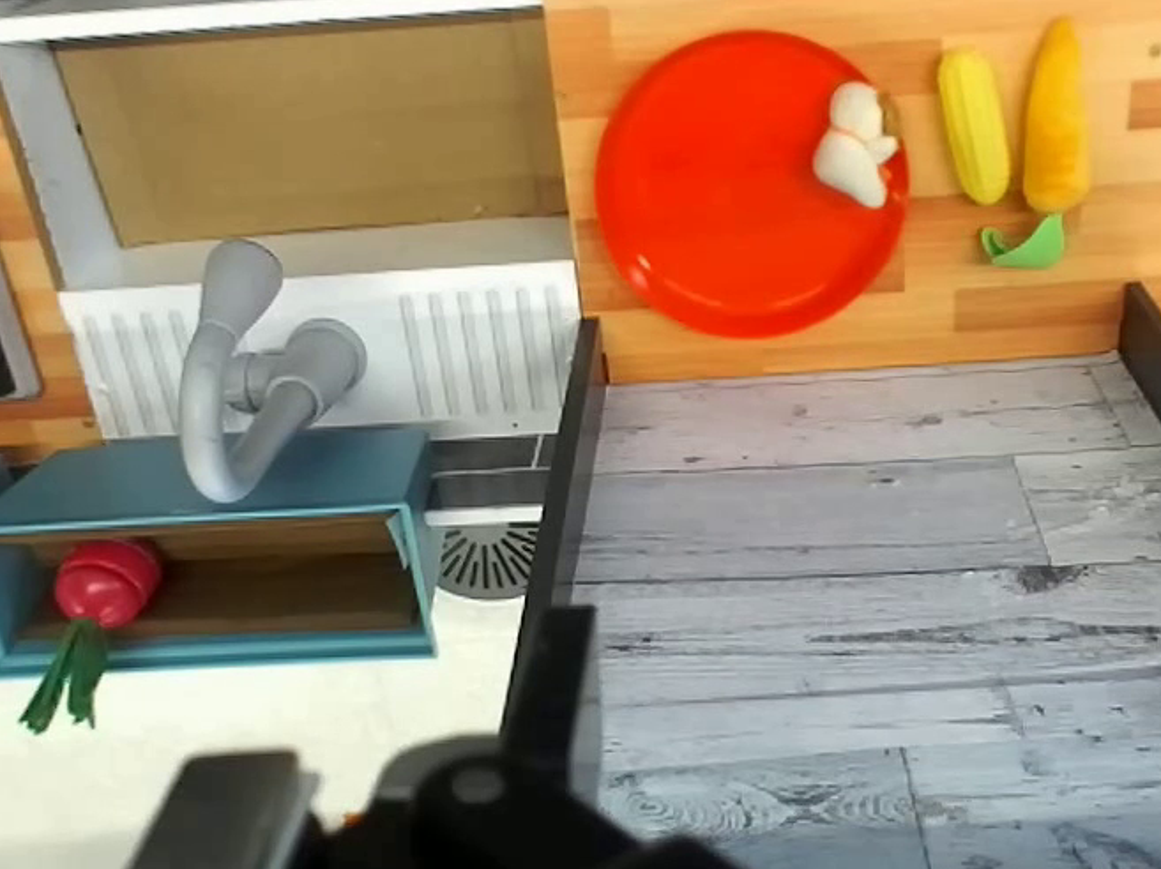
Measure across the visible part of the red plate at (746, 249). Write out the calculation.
Real size ≈ 17.3 cm
Edge pixels: (677, 50), (817, 322)
Apparent size = √((817 - 677)² + (322 - 50)²) = 306 px
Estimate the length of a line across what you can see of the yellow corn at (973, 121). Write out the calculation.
Real size ≈ 8.5 cm
Edge pixels: (960, 48), (989, 204)
Apparent size = √((989 - 960)² + (204 - 48)²) = 159 px
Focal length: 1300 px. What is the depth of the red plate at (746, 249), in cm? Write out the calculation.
Depth = focal length × real size / apparent size = 1300 × 17.3 / 306 = 73.5 cm
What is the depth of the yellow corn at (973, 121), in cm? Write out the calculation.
Depth = focal length × real size / apparent size = 1300 × 8.5 / 159 = 69.5 cm
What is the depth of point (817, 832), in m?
0.464
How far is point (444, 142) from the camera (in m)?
0.849
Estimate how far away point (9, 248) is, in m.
0.793
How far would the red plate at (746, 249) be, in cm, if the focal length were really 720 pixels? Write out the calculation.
Depth = focal length × real size / apparent size = 720 × 17.3 / 306 = 40.7 cm
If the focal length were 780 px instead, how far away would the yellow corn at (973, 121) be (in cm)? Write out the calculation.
Depth = focal length × real size / apparent size = 780 × 8.5 / 159 = 41.7 cm
